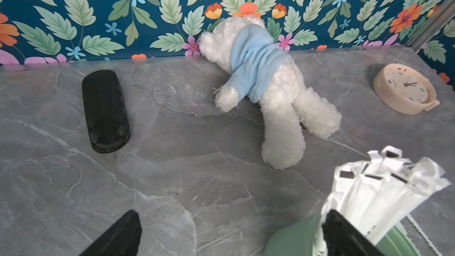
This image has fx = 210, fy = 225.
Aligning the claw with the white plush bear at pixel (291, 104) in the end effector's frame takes 10 cm right and 8 cm down.
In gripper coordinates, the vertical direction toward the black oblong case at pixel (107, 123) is down.
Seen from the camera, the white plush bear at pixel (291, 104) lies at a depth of 37 cm.
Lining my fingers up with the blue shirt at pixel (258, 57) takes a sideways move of 4 cm right.
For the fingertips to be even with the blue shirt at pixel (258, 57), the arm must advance 30 cm.
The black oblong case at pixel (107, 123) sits 32 cm from the gripper's fingertips.
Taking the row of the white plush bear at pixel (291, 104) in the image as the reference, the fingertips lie below it.
